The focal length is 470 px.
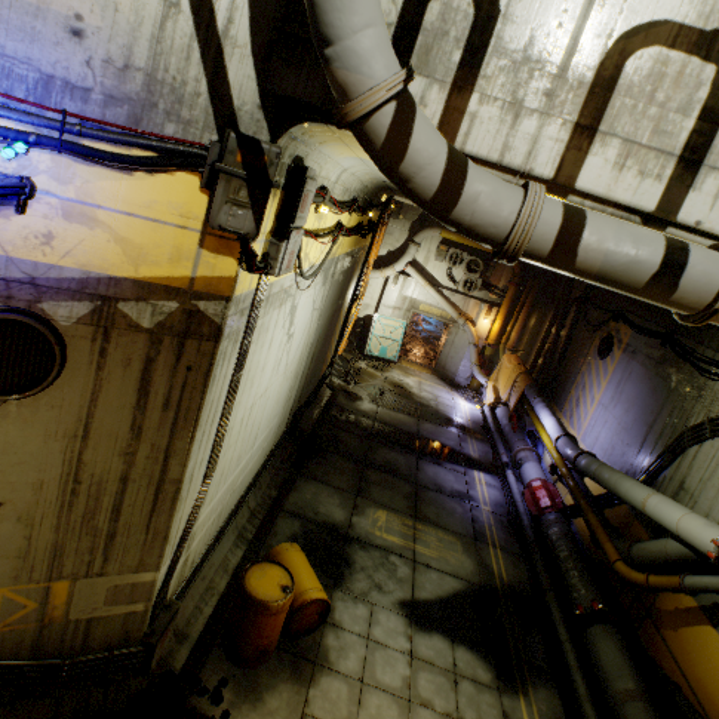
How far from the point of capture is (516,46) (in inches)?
140

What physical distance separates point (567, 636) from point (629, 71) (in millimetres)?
9556

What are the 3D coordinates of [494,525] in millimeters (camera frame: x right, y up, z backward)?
(3457, -4182, -12597)

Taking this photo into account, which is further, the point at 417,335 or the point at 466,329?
the point at 417,335

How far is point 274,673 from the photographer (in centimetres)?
722

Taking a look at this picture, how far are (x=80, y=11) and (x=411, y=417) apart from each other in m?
15.3

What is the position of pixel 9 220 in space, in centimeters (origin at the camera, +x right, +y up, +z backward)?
(-268, 108, -354)

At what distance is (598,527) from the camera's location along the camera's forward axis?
34.2 ft

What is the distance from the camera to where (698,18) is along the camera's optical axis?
334 centimetres

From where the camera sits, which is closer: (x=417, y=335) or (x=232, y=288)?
(x=232, y=288)

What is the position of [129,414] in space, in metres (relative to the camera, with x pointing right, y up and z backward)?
(-2.21, -0.51, -4.63)

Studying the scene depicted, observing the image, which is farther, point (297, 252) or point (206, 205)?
point (297, 252)

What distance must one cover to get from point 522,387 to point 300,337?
11.2m

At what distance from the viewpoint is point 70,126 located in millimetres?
3370

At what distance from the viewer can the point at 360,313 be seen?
22.8m

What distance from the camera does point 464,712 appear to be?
7.66 metres

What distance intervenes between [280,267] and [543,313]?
1896 centimetres

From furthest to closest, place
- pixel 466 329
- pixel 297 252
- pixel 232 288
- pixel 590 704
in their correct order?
pixel 466 329 > pixel 590 704 > pixel 297 252 > pixel 232 288

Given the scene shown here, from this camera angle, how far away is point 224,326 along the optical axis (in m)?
4.66

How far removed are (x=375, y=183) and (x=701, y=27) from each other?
739 centimetres

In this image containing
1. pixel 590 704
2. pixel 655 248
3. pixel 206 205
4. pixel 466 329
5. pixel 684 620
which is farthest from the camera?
pixel 466 329

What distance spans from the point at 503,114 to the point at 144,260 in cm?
327

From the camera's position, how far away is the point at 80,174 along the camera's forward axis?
3597 millimetres
